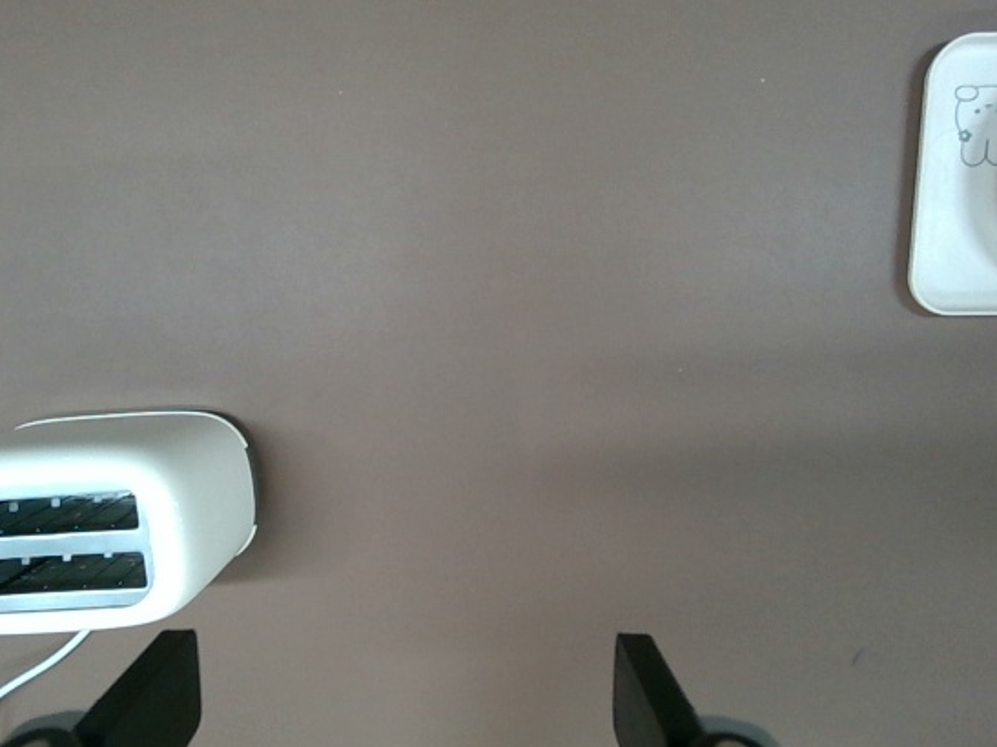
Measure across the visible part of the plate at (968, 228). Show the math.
Physical size ~ 22.1 cm
Edge pixels: (968, 35), (968, 314)
Size in the image = 314 - 35 = 279 px
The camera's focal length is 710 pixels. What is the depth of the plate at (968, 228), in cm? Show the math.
Depth = focal length * physical size / size in the image = 710 * 22.1 / 279 = 56.2 cm
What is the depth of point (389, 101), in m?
0.578
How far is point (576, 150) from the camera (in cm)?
58.1
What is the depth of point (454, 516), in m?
0.628
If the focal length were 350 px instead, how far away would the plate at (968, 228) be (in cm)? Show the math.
Depth = focal length * physical size / size in the image = 350 * 22.1 / 279 = 27.7 cm
